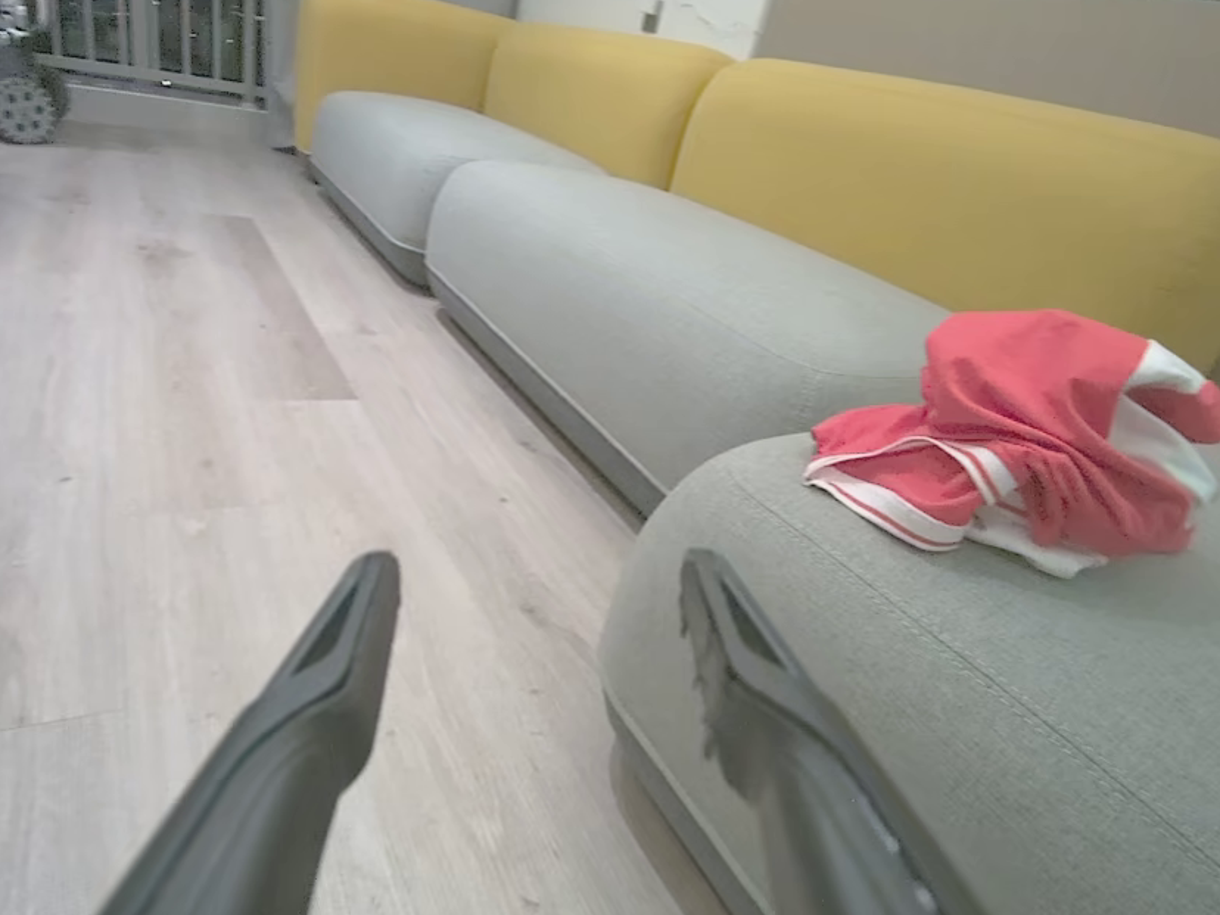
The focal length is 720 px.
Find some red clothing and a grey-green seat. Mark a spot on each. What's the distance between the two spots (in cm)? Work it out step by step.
Red clothing: at (1020, 435), depth ≈ 40.7 cm
Grey-green seat: at (1108, 746), depth ≈ 34.1 cm
Offset in the image plane ≈ 15.6 cm
Depth offset = 40.7 − 34.1 = 6.6 cm
Distance = √(offset in the image plane² + depth offset²) = √(15.6² + 6.6²) = 16.9 cm
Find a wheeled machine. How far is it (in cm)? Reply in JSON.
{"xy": [11, 102], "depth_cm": 235.9}
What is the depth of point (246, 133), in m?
3.22
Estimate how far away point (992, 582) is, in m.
0.42
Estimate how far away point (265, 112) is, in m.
3.25
